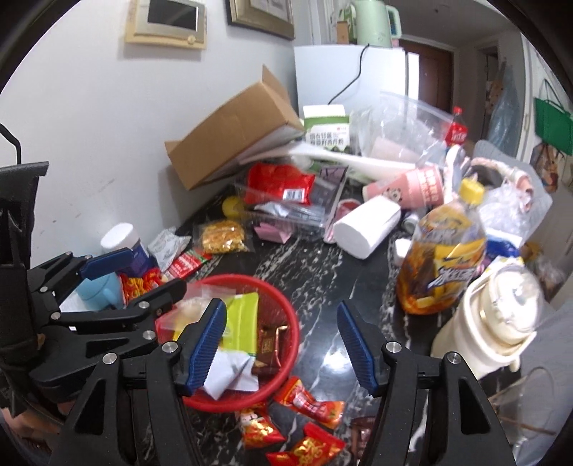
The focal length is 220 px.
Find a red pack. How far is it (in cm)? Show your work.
Position in the image: (279, 181)
Edges: (247, 182), (311, 188)
Size in the image = √((311 - 247)² + (188 - 182)²) = 64 px
True size ≈ 12.9 cm
Distance from the camera = focal length × true size / size in the image = 220 × 12.9 / 64 = 44.3 cm
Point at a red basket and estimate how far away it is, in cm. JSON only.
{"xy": [275, 309], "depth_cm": 26.3}
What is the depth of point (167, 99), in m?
0.362
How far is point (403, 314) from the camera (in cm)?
27.8
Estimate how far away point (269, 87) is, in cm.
31.4
